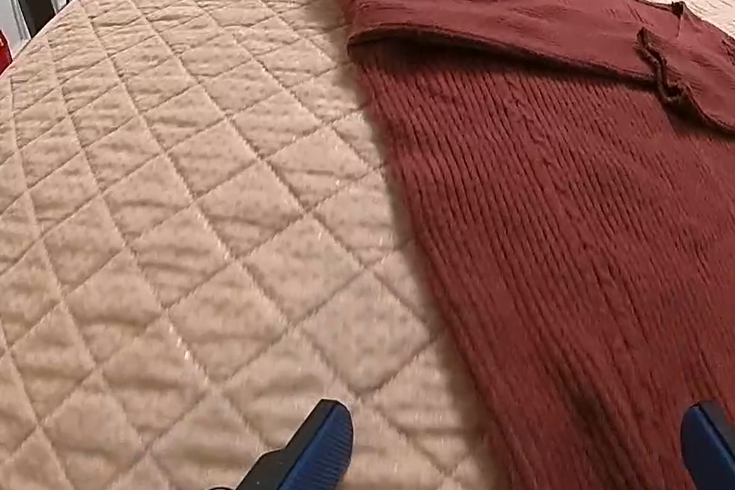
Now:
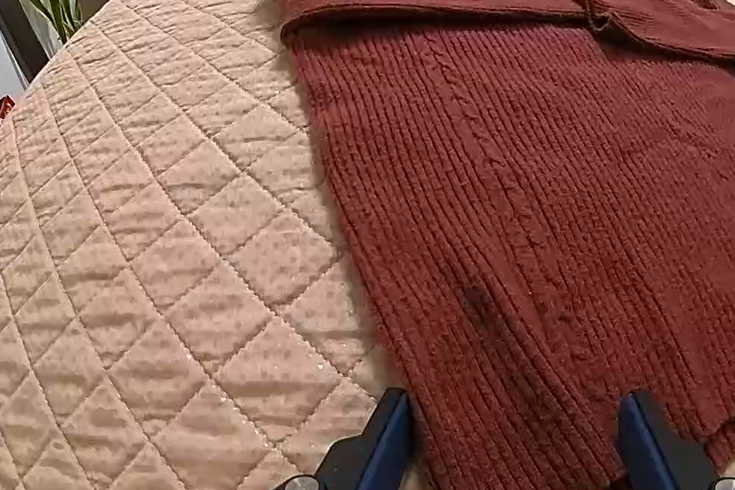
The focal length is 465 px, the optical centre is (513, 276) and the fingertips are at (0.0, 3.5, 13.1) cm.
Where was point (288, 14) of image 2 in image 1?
[359, 22]
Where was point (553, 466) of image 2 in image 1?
out of view
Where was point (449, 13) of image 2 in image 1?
[531, 57]
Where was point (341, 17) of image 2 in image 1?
[419, 39]
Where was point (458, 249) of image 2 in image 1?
[566, 352]
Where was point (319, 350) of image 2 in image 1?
[419, 449]
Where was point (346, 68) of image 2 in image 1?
[425, 103]
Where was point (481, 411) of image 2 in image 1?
out of view
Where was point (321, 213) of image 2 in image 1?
[410, 285]
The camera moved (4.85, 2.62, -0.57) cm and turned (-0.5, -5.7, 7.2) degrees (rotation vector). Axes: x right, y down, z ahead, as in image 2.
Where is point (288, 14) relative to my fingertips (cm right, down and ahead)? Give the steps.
Match in image 1: (359, 22)
Lens distortion: too large to triangulate
Depth ~ 18.5 cm
Right of the camera ~ -11.2 cm
Down from the camera ~ -13.1 cm
From the fingertips = (right, down, depth) - fingertips = (-11.2, -13.1, 18.5) - (0.0, 3.5, 13.1) = (-11.2, -16.6, 5.4) cm
Between the fingers? no
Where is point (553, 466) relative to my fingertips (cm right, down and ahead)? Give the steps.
Match in image 1: out of view, so can't triangulate
Depth ~ 11.4 cm
Right of the camera ~ 1.1 cm
Down from the camera ~ 4.9 cm
From the fingertips = (right, down, depth) - fingertips = (1.1, 4.9, 11.4) - (0.0, 3.5, 13.1) = (1.1, 1.4, -1.7) cm
Between the fingers? yes
